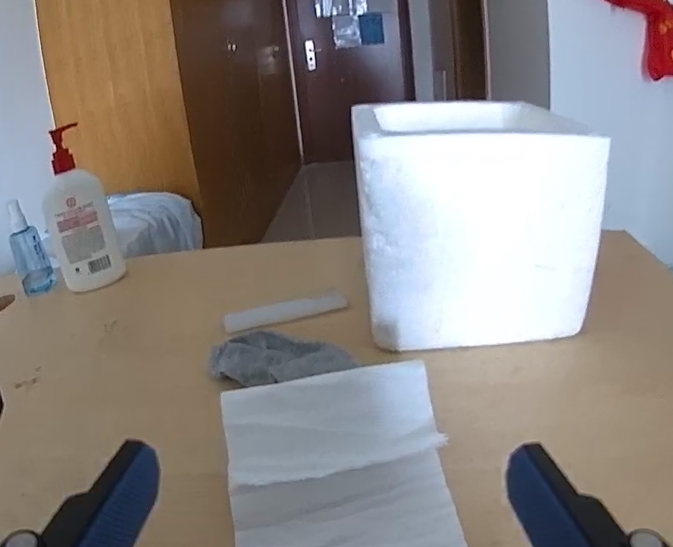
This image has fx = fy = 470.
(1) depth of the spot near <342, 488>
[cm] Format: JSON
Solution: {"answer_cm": 22.4}
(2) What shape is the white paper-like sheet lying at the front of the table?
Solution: Roughly rectangular
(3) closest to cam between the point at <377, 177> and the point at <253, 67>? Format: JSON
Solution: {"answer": "point at <377, 177>"}
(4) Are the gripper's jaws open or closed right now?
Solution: Open
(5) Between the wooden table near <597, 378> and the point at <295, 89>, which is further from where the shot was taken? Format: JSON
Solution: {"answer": "point at <295, 89>"}
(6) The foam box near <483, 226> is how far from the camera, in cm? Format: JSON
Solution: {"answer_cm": 29.3}
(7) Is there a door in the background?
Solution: Yes, there is a dark brown door at the far end of the room.
